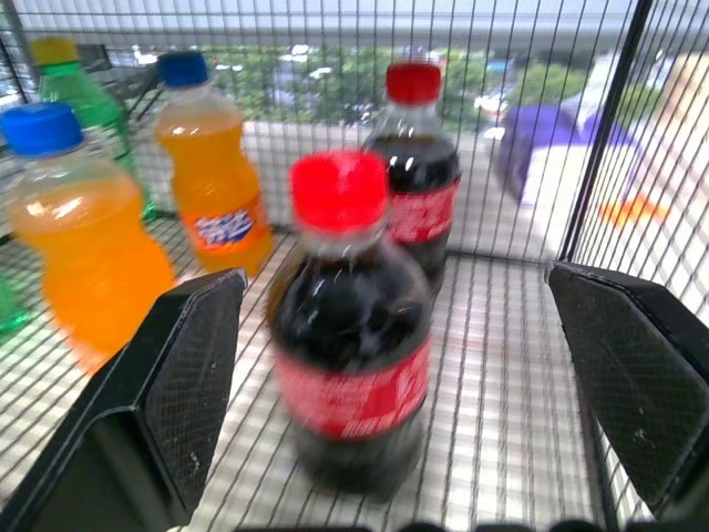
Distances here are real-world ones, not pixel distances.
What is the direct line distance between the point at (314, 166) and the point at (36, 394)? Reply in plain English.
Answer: Approximately 248 mm.
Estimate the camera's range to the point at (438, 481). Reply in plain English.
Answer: Depth: 214 mm.
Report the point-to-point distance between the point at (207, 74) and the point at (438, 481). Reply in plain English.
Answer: I'd say 264 mm.
